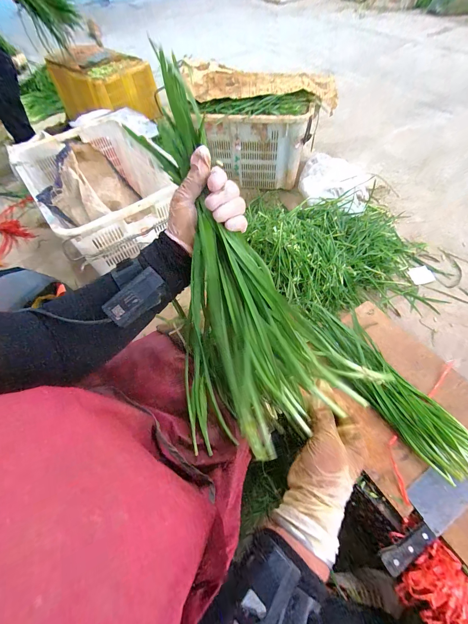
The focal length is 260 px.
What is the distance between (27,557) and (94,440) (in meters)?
0.071

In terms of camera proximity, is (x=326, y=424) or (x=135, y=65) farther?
(x=135, y=65)

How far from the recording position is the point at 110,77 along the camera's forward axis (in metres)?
1.297

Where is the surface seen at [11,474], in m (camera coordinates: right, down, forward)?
(-0.135, 0.099, 0.157)

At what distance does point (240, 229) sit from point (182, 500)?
290mm

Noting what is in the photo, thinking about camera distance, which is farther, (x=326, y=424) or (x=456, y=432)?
(x=456, y=432)

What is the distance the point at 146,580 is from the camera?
18.0 centimetres

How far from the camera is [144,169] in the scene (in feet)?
4.077

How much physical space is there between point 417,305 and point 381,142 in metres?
1.157

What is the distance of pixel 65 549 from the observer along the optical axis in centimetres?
16.1

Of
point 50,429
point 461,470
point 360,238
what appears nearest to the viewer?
point 50,429

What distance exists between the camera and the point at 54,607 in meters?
0.145

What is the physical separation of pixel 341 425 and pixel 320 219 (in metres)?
0.957

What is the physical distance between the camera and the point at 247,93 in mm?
1092

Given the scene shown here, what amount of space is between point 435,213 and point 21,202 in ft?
6.811

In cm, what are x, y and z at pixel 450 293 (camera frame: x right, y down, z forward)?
(84.9, -7.2, 101.3)

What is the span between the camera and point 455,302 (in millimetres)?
992

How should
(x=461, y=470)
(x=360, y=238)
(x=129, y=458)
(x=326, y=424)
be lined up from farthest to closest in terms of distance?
(x=360, y=238), (x=461, y=470), (x=326, y=424), (x=129, y=458)

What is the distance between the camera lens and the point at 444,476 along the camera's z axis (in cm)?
45.2

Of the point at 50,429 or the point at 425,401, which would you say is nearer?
the point at 50,429

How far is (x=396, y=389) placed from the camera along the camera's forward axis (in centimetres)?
51.4

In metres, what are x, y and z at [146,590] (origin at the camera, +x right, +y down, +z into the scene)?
(-0.060, 0.190, 0.176)

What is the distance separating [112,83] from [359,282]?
157.1cm
